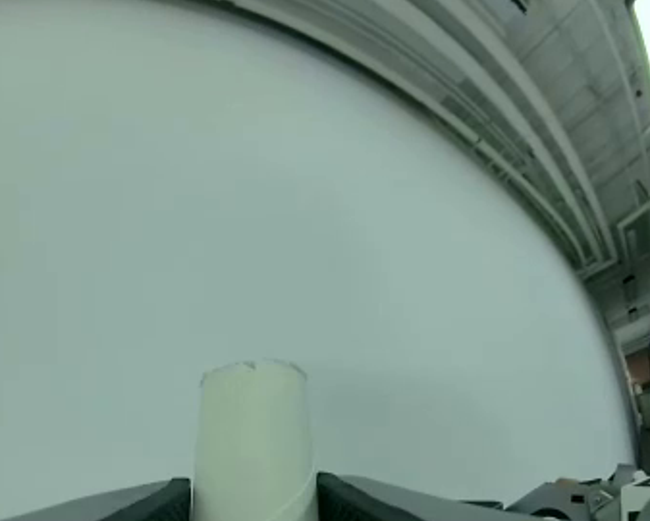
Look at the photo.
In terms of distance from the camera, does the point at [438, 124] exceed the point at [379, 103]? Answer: yes
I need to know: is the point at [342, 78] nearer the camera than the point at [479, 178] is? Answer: yes
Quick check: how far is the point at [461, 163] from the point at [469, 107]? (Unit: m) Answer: about 0.37 m
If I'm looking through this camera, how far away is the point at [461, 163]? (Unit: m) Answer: about 1.44 m
